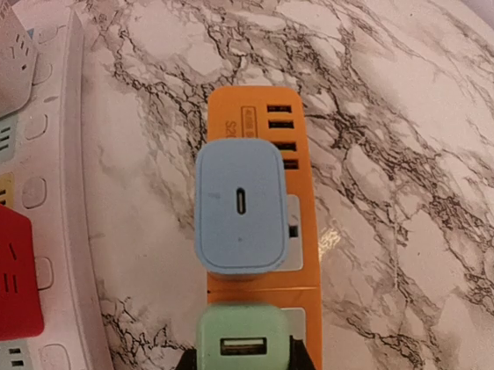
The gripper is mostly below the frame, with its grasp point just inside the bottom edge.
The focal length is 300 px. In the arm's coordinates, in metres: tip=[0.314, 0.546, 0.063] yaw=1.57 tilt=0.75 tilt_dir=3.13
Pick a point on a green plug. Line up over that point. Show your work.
Green plug: pixel (243, 356)
Going straight down, the gripper lands at: (234, 362)
Offset right in the image: about 0.001 m
Offset up in the image: about 0.006 m
Image right, in the arm's axes = (cos(yaw), sin(yaw)) = (cos(1.57), sin(1.57)) = (0.001, 1.000)
Image up, in the arm's axes = (-sin(yaw), cos(yaw)) = (-1.000, 0.001)
Move = offset right * image right + offset up * image up = 0.001 * (0.001, 1.000) + 0.006 * (-1.000, 0.001) = (-0.006, 0.001) m
New position = tip + move = (0.314, 0.546) + (-0.006, 0.001) = (0.308, 0.547) m
Length of the move = sqrt((-0.006)^2 + 0.001^2) = 0.006 m
Lined up before moving (within 0.02 m)? 0.006 < 0.02, so yes
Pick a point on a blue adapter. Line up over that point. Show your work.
Blue adapter: pixel (240, 206)
Going straight down, the gripper lands at: (234, 362)
Offset right in the image: about 0.001 m
Offset up in the image: about 0.049 m
Image right, in the arm's axes = (cos(yaw), sin(yaw)) = (cos(1.57), sin(1.57)) = (0.001, 1.000)
Image up, in the arm's axes = (-sin(yaw), cos(yaw)) = (-1.000, 0.001)
Move = offset right * image right + offset up * image up = 0.001 * (0.001, 1.000) + 0.049 * (-1.000, 0.001) = (-0.049, 0.001) m
New position = tip + move = (0.314, 0.546) + (-0.049, 0.001) = (0.265, 0.547) m
Length of the move = sqrt((-0.049)^2 + 0.001^2) = 0.049 m
Lined up before moving (within 0.02 m)? 0.049 >= 0.02, so no
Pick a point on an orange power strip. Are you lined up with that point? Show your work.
Orange power strip: pixel (256, 114)
Going straight down, the gripper lands at: (234, 362)
Offset right in the image: about 0.012 m
Offset up in the image: about 0.109 m
Image right, in the arm's axes = (cos(yaw), sin(yaw)) = (cos(1.57), sin(1.57)) = (0.001, 1.000)
Image up, in the arm's axes = (-sin(yaw), cos(yaw)) = (-1.000, 0.001)
Move = offset right * image right + offset up * image up = 0.012 * (0.001, 1.000) + 0.109 * (-1.000, 0.001) = (-0.109, 0.012) m
New position = tip + move = (0.314, 0.546) + (-0.109, 0.012) = (0.205, 0.558) m
Length of the move = sqrt((-0.109)^2 + 0.012^2) = 0.110 m
Lined up (within 0.02 m)? 0.110 >= 0.02, so no
